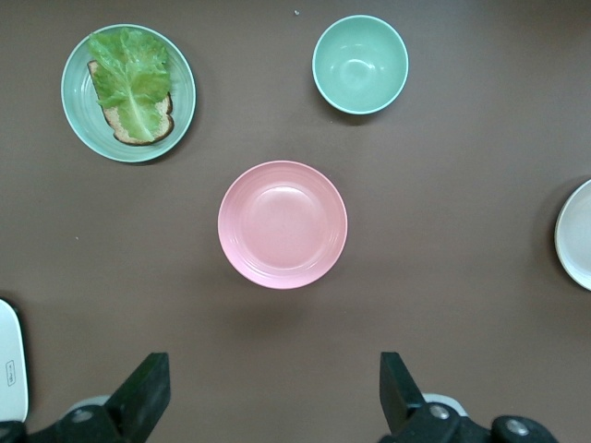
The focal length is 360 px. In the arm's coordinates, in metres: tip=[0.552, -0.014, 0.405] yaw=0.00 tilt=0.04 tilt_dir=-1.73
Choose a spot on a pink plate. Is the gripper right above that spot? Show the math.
Pink plate: pixel (283, 224)
Where the gripper would land: (293, 231)
Gap right in the image ≈ -0.015 m
Gap up in the image ≈ 0.012 m
Image right, in the arm's axes = (cos(yaw), sin(yaw)) = (cos(0.00), sin(0.00)) = (1.000, 0.000)
Image up, in the arm's axes = (-sin(yaw), cos(yaw)) = (0.000, 1.000)
Move = gap right · image right + gap up · image up = -0.015 · (1.000, 0.000) + 0.012 · (0.000, 1.000) = (-0.015, 0.012) m
New position = tip + move = (0.552, -0.014) + (-0.015, 0.012) = (0.537, -0.002) m
Distance to move = √((-0.015)² + 0.012²) = 0.019 m
Lined up (within 0.02 m)? 0.019 < 0.02, so yes
